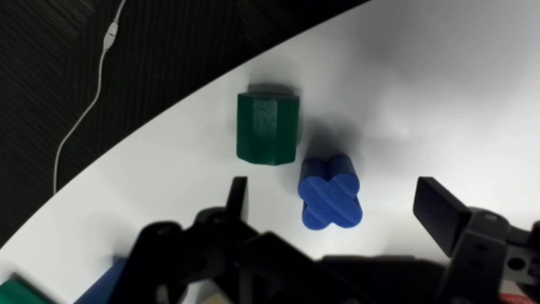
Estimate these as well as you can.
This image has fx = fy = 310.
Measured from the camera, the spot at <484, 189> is 21.0 centimeters away.
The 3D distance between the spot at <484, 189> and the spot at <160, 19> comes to 91.0 centimeters.
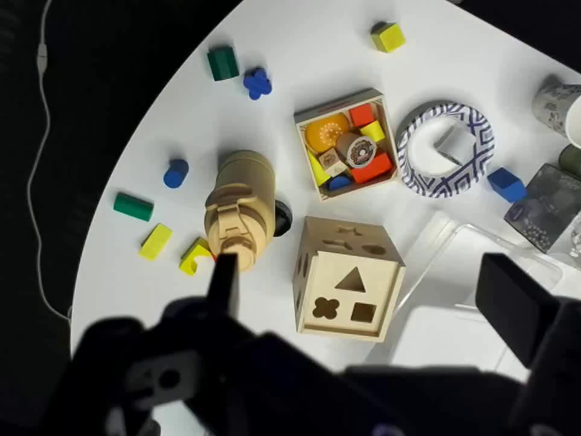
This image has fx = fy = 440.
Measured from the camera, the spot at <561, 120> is 64.2 centimeters away.
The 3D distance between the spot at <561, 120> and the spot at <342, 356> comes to 56.6 centimeters.
